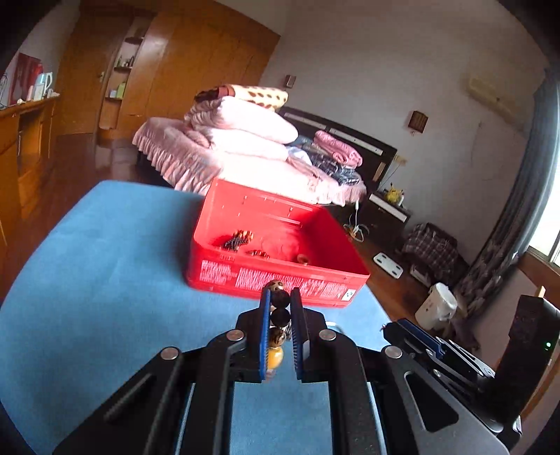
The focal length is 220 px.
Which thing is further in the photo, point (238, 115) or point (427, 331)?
point (427, 331)

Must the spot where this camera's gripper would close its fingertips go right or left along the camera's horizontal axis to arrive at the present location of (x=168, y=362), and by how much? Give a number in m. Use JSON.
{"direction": "left", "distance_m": 0.038}

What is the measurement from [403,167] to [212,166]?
2176 mm

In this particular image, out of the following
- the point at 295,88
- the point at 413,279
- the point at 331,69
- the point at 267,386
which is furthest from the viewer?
the point at 295,88

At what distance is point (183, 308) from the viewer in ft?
0.708

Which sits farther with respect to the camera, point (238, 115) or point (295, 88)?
point (295, 88)

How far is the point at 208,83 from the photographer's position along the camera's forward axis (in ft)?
8.733

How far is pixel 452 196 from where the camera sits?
179.7 cm

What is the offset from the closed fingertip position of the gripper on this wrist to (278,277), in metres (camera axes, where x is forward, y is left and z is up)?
(0.124, 0.002, -0.012)

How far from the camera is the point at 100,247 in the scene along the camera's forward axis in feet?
0.731

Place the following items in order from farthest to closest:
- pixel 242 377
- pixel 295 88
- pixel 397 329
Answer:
1. pixel 295 88
2. pixel 397 329
3. pixel 242 377

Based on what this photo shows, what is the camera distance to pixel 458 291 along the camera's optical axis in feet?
4.839

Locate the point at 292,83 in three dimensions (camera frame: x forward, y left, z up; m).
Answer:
(2.810, -0.209, 2.492)

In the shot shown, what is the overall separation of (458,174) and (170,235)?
2.662 meters

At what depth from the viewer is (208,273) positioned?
0.236 meters

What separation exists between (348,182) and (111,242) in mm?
1877

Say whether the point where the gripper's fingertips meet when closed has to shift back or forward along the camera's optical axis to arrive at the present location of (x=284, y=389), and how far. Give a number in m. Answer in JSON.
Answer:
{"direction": "forward", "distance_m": 0.046}

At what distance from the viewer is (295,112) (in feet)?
9.417

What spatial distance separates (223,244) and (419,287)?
6.495ft

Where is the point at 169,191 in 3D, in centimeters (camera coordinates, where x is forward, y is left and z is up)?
(41.6, 23.8, 10.1)

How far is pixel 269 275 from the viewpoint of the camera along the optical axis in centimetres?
25.1

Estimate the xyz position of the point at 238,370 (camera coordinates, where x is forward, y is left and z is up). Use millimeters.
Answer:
(63, 14, -45)

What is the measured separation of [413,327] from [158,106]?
3.593 meters

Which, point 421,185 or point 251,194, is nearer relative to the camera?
point 251,194

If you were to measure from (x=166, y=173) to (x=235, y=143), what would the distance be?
1.555ft

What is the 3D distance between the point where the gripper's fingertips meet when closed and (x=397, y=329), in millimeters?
109

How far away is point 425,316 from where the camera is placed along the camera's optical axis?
1.175m
